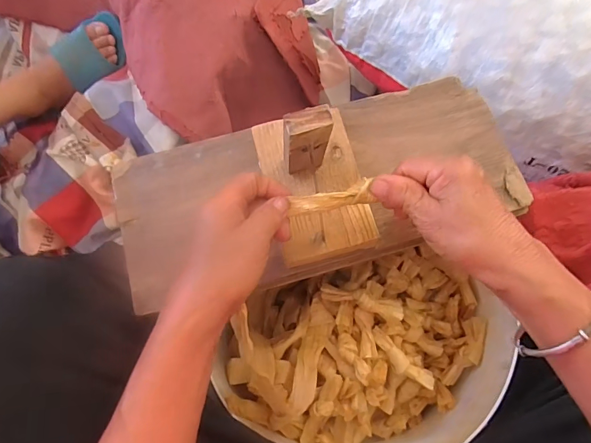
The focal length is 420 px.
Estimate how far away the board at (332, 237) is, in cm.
36.2
